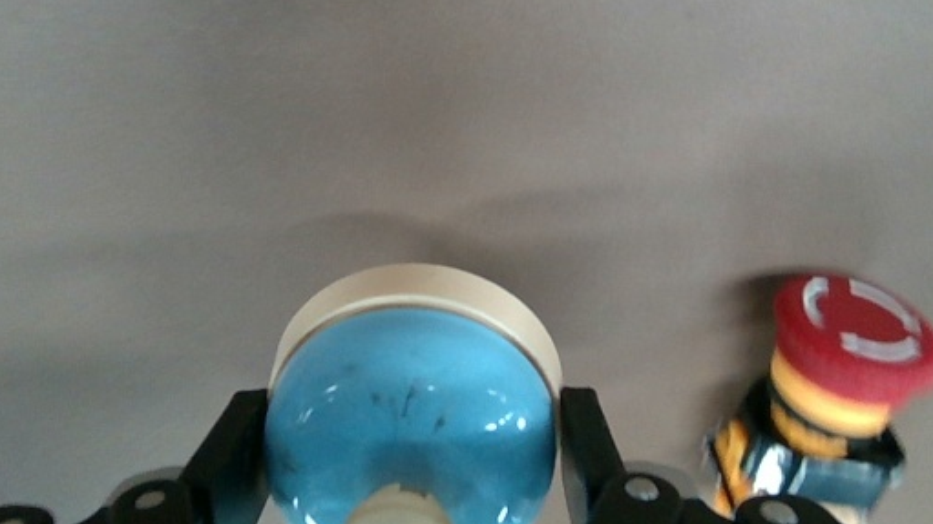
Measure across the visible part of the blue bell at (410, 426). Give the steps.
Physical size ≈ 5.6 cm
Endpoints: (265, 419), (556, 433)
Apparent size = √((556 − 265)² + (433 − 419)²) = 291 px
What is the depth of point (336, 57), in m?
0.17
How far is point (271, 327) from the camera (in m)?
0.20
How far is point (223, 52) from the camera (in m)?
0.17
